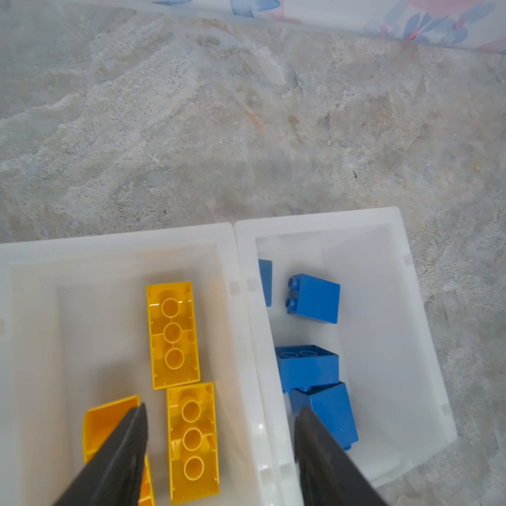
From the wrist camera, does the yellow brick @ (194, 440) show up left or right of the gripper? -> Left
Distance the end effector must still advance to come level with the yellow brick @ (194, 440)? -> 56 mm
Tell me whether the hand should shift up or down, as the wrist camera sees it, to point at the yellow brick @ (194, 440). -> Down
